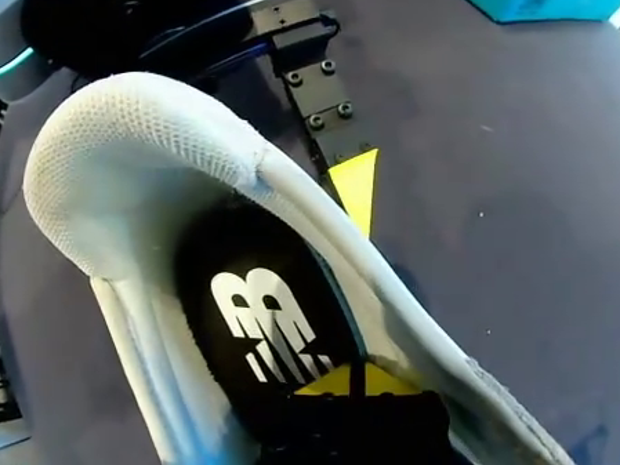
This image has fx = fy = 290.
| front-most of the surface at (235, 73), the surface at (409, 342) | surface at (409, 342) |
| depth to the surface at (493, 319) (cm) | 12.4 |
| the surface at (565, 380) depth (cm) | 10.7 |
